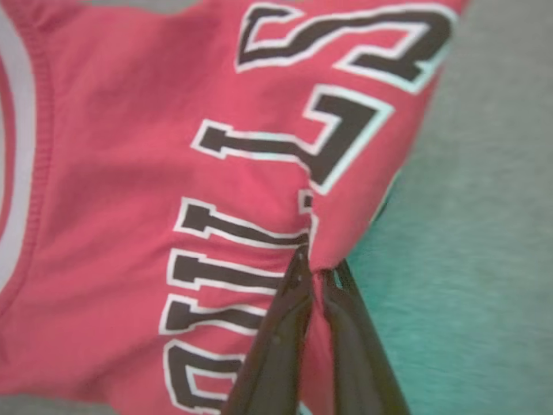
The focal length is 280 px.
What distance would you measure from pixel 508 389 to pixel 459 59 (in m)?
0.144

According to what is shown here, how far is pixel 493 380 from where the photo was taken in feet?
0.328

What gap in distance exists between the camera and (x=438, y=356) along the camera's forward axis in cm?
10.5

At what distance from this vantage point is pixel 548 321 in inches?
3.87

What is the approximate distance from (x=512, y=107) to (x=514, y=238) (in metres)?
0.057

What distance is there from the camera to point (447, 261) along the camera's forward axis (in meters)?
0.109

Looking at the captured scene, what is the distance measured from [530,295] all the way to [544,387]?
0.039 meters

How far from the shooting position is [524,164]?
0.109m

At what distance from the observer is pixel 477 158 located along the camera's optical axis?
11.2 cm

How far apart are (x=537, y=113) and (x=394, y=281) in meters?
0.097

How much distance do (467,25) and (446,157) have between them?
0.064 m

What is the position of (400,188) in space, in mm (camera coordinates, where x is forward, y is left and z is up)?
(116, -53, 8)

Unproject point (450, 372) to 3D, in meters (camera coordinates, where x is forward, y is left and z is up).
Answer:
(0.104, -0.072, -0.068)

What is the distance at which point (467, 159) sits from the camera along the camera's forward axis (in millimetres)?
113

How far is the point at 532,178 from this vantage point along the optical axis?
107 mm

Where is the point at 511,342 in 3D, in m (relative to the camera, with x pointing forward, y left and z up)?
(0.100, -0.097, -0.056)

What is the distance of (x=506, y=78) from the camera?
0.380ft

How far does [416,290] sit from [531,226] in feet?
0.183
